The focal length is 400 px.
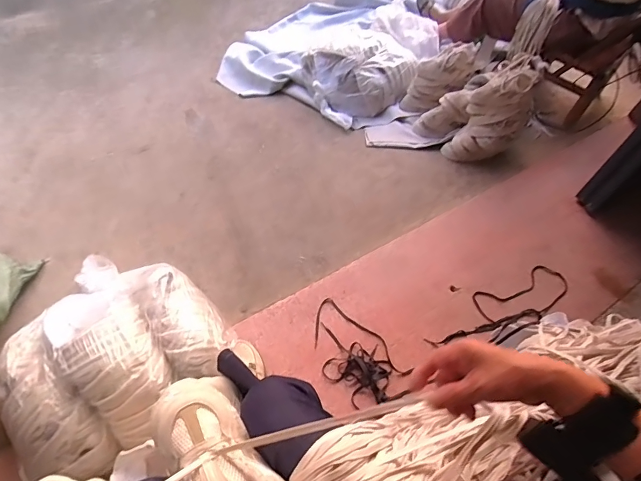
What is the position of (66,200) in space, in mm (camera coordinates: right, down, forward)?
(-782, -122, 1235)

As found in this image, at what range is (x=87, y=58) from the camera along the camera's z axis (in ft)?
5.728

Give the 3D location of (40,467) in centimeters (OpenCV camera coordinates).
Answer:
(-50.8, 41.1, 72.5)

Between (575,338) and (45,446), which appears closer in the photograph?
(45,446)

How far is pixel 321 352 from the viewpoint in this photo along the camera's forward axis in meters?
0.989

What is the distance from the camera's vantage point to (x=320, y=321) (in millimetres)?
1037

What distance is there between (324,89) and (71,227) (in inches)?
40.72

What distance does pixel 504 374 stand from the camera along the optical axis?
37.1 centimetres

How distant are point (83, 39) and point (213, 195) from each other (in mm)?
1272

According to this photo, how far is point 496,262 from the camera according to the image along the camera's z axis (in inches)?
48.24

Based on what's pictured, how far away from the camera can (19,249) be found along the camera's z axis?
1.121 metres

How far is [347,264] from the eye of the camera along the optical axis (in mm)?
1166

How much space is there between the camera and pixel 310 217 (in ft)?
4.142

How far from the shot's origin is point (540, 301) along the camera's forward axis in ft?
3.872

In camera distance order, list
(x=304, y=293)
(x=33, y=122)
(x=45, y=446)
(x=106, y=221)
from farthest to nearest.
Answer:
(x=33, y=122)
(x=106, y=221)
(x=304, y=293)
(x=45, y=446)

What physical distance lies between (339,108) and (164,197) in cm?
78.8

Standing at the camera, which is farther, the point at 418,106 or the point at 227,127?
the point at 418,106

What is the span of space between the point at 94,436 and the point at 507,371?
740 millimetres

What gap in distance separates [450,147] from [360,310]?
0.804m

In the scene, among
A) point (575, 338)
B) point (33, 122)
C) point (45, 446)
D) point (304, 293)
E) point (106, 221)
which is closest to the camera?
point (45, 446)

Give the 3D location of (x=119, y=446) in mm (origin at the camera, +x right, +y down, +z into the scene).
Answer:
(-383, 393, 766)

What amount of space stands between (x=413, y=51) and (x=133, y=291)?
1629 millimetres

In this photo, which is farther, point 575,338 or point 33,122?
point 33,122
